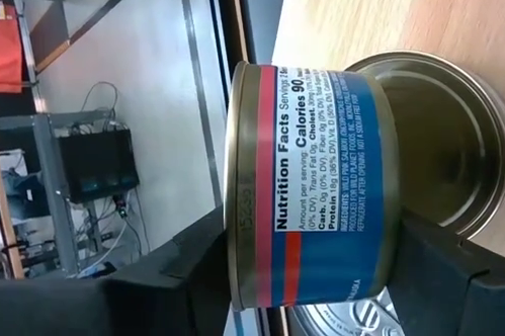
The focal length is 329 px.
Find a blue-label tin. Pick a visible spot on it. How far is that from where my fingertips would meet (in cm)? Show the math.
Where the fingertips would meet: at (311, 214), depth ≈ 11.0 cm
Blue-label tin: at (308, 178), depth ≈ 8.0 cm
Forward = object depth - fingertip depth = 8.0 - 11.0 = -3.0 cm
Right of the fingertips ≈ -0.3 cm
Down from the fingertips ≈ -1.4 cm
Straight-line distance = sqrt(forward^2 + right^2 + down^2) = sqrt((-3.0)^2 + (-0.3)^2 + (-1.4)^2) = 3.3 cm
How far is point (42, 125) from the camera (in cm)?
241.5
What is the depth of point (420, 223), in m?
0.084
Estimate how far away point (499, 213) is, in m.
0.150
